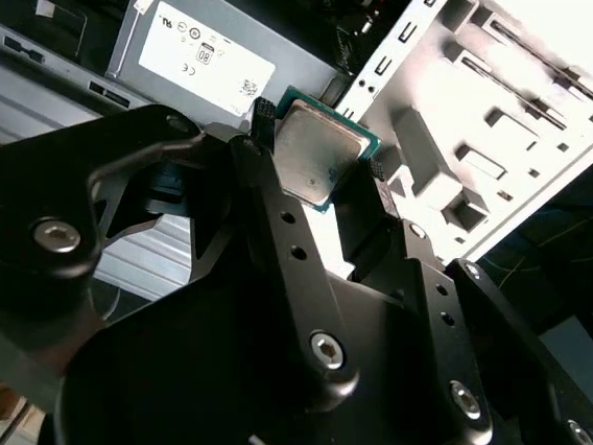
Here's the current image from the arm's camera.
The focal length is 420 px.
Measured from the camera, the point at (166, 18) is 24.4 cm away.
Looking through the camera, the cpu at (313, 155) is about 14.9 cm away.
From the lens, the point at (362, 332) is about 8.5 cm away.
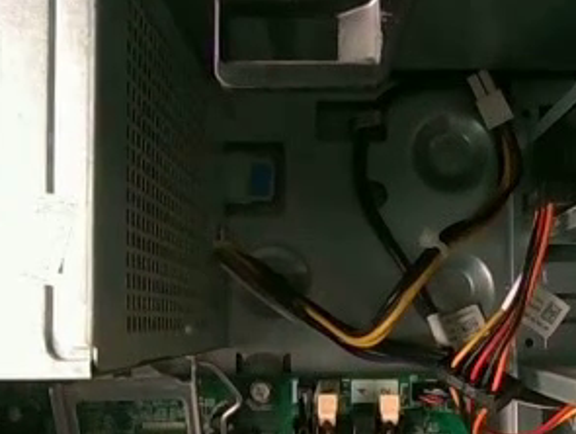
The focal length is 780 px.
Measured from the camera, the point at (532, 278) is 22.5 cm away.
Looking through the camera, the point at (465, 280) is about 28.3 cm away.
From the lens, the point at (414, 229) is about 28.5 cm away.
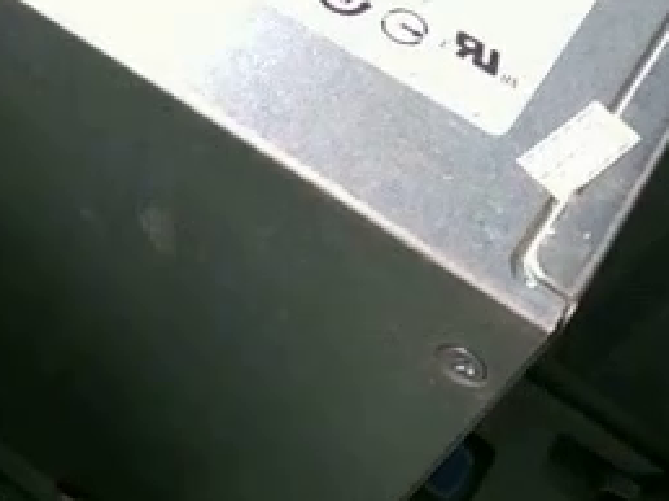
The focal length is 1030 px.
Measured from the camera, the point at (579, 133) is 12.3 cm away.
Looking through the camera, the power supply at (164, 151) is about 12.2 cm away.
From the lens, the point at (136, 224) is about 13.7 cm away.
